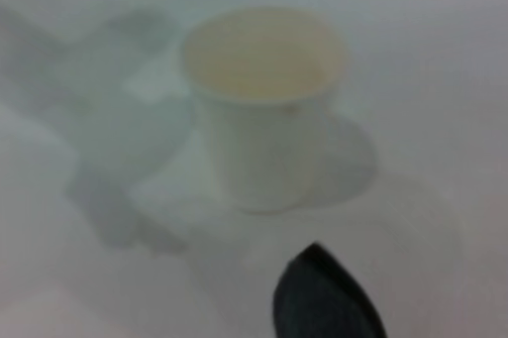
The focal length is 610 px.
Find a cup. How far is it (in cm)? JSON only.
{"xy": [264, 68], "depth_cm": 29.5}
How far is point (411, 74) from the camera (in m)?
0.38
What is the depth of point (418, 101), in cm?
36.1
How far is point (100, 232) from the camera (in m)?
0.32
